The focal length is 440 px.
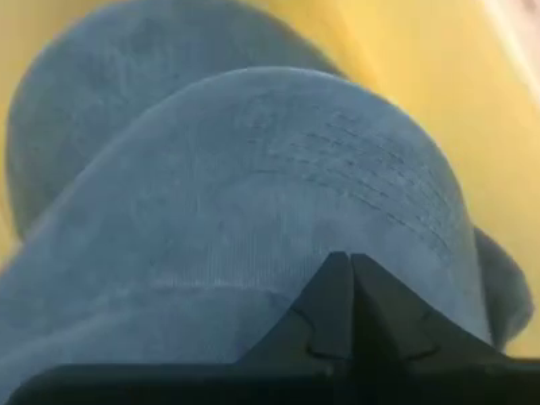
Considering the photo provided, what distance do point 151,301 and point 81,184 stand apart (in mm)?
42

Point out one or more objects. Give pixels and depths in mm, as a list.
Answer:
- rounded crown (339, 209): 118 mm

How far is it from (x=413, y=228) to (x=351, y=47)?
104mm

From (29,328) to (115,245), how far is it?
0.088ft

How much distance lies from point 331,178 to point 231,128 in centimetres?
3.2

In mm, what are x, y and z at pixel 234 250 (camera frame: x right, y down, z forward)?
(-9, 12, 111)

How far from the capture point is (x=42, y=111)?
5.74 inches

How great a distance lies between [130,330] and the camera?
104 millimetres

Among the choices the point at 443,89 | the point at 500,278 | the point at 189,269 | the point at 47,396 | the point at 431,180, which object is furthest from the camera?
the point at 443,89

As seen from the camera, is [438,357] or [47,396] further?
[438,357]

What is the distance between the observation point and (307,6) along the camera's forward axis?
0.637 ft

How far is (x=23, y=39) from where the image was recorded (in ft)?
0.615

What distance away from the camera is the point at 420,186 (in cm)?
12.8

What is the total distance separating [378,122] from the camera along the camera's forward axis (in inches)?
5.17

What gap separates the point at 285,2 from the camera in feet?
0.637

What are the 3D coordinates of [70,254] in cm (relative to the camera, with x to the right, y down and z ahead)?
(-5.0, 1.3, 11.6)

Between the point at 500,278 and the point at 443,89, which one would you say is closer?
the point at 500,278

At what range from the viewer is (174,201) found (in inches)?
4.64
